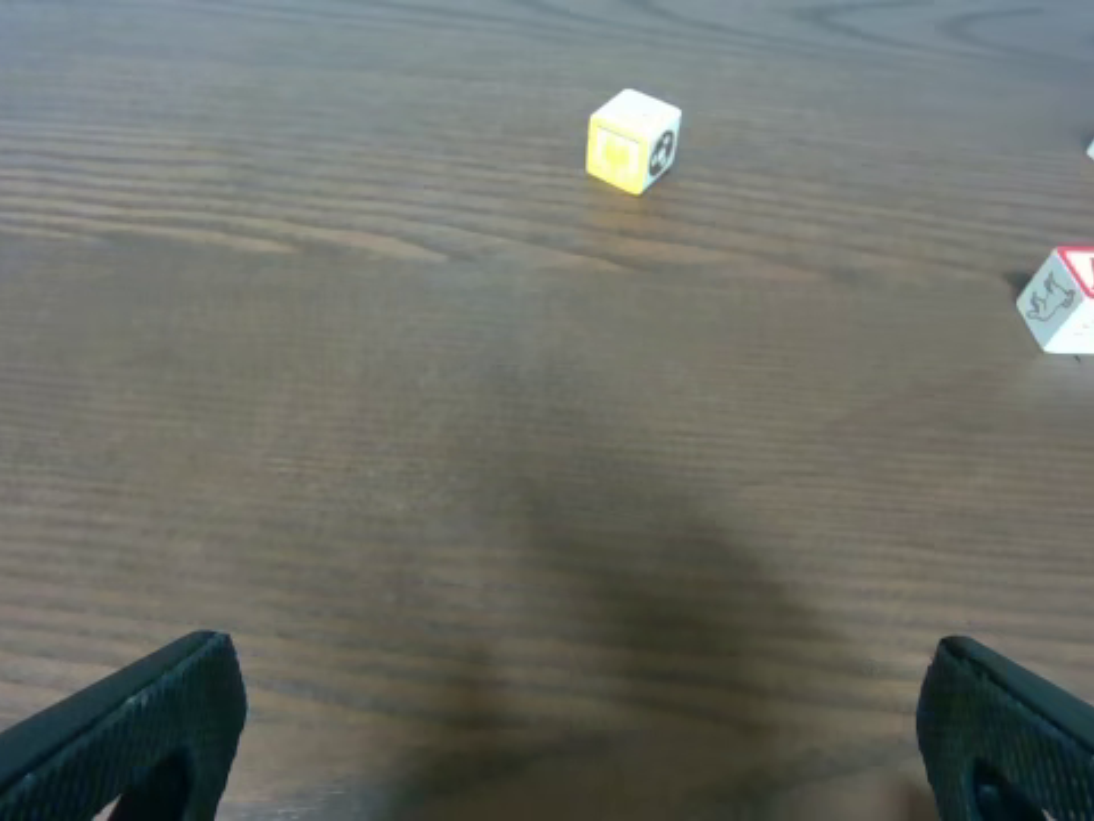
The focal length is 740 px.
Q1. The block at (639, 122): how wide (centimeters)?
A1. about 4.2 cm

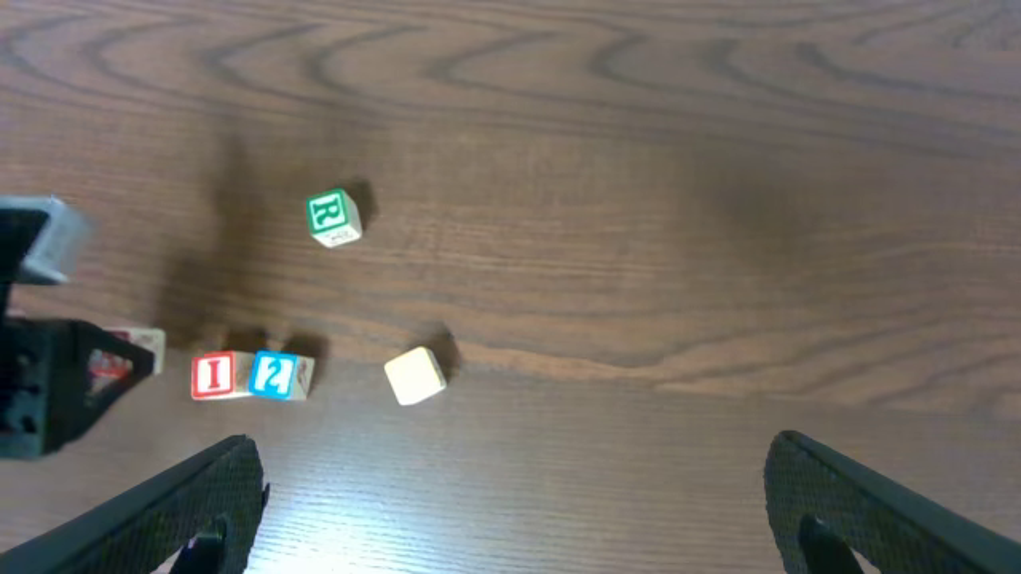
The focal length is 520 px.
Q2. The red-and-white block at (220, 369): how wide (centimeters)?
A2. about 3.8 cm

